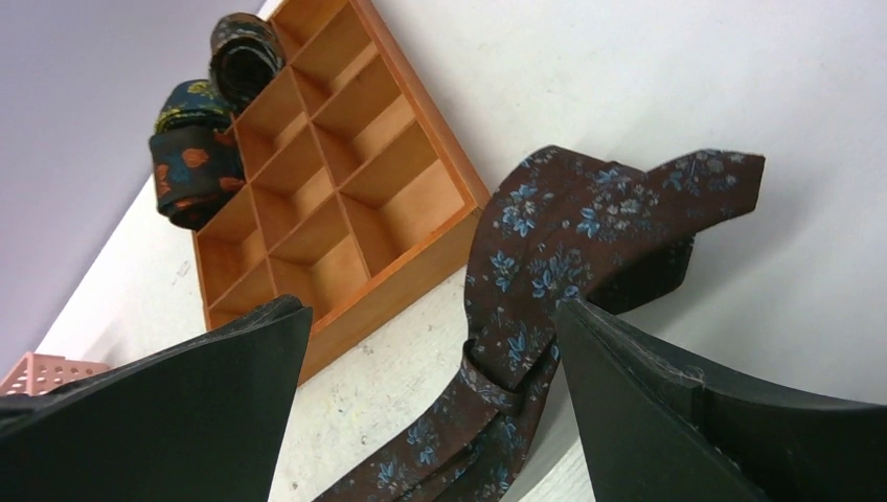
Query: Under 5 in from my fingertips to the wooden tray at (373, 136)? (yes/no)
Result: no
